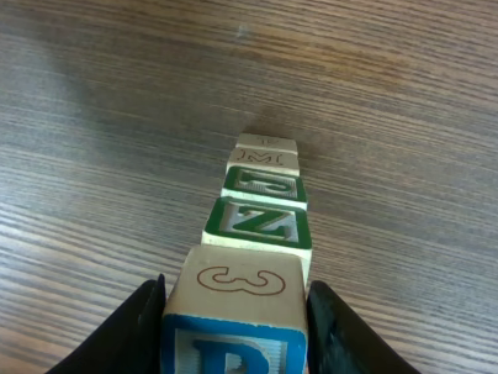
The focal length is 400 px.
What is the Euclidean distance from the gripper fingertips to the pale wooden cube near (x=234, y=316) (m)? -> 0.015
